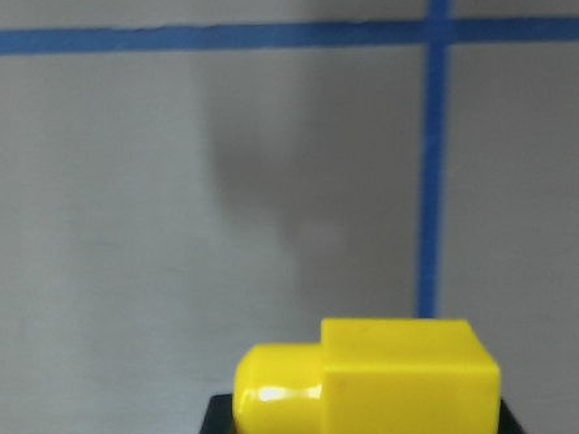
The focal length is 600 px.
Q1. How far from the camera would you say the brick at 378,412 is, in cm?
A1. Somewhere near 12.7 cm.

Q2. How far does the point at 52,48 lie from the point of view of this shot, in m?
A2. Roughly 0.252 m from the viewpoint.

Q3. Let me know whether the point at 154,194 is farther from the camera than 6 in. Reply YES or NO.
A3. YES

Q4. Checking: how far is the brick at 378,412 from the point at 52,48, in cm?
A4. Around 20.3 cm.

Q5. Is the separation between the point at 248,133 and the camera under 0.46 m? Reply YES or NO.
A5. YES

